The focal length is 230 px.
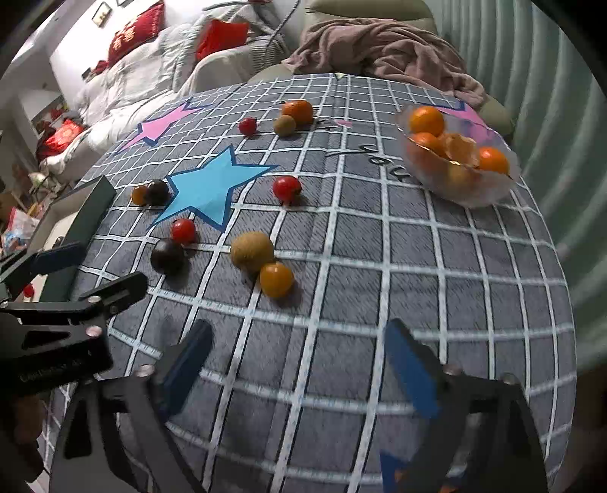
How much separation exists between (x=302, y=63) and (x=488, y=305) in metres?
0.830

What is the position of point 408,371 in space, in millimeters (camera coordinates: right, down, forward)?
(43, 44, 77)

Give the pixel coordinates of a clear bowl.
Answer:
[461,181]

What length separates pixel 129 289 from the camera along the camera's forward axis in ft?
0.373

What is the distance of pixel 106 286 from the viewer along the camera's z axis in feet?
0.319

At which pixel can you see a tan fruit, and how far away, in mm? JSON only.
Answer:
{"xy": [252, 251], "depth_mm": 134}

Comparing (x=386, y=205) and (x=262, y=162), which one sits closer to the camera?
(x=386, y=205)

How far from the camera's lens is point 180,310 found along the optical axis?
0.141 m

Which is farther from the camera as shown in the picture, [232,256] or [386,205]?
[386,205]

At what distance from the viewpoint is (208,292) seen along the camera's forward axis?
0.146 m

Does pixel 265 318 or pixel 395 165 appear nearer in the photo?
pixel 265 318

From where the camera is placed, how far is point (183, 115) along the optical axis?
36.3cm

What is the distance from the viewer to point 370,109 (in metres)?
0.273

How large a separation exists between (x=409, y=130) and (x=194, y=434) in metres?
0.282

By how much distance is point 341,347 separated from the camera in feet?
0.389

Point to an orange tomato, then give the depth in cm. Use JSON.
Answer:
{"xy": [276, 280], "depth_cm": 13.0}

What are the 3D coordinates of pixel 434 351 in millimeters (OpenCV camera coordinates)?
(78, 52, 109)

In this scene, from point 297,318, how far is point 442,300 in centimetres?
9.0

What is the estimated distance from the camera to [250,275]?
14.9 cm

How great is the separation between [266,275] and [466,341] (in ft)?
0.423
